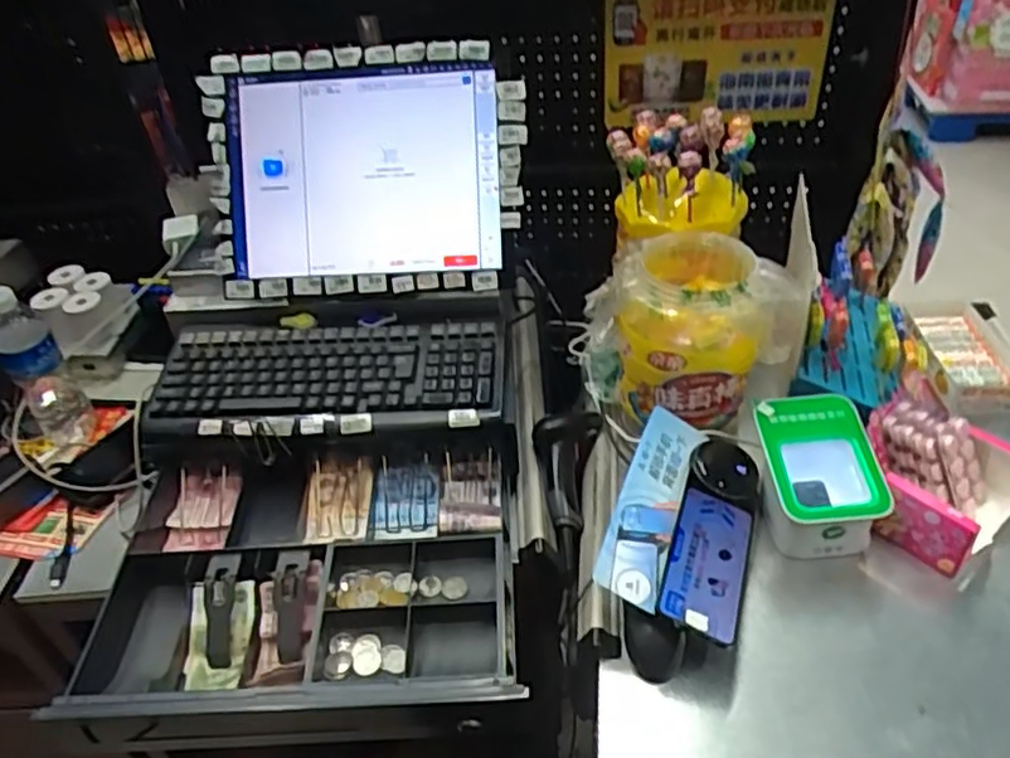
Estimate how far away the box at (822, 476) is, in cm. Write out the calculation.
Edge pixels: (826, 393), (825, 558)
Real size across the view: about 17.2 cm
Size in pixels = sqrt((826 - 825)^2 + (558 - 393)^2) = 165 px
Focal length: about 740 px
Depth = focal length * real size / size in pixels = 740 * 17.2 / 165 = 77.1 cm
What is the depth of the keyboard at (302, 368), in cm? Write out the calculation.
Edge pixels: (161, 373), (499, 366)
Real size across the view: about 38.2 cm
Size in pixels = sqrt((499 - 161)^2 + (373 - 366)^2) = 338 px
Depth = focal length * real size / size in pixels = 740 * 38.2 / 338 = 83.6 cm
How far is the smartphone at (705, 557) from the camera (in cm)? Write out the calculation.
Edge pixels: (719, 499), (695, 631)
Real size across the view: about 12.6 cm
Size in pixels = sqrt((719 - 695)^2 + (631 - 499)^2) = 134 px
Depth = focal length * real size / size in pixels = 740 * 12.6 / 134 = 69.6 cm
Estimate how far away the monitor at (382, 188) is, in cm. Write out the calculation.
Edge pixels: (206, 138), (527, 138)
Real size across the view: about 38.0 cm
Size in pixels = 527 - 206 = 321 px
Depth = focal length * real size / size in pixels = 740 * 38.0 / 321 = 87.6 cm
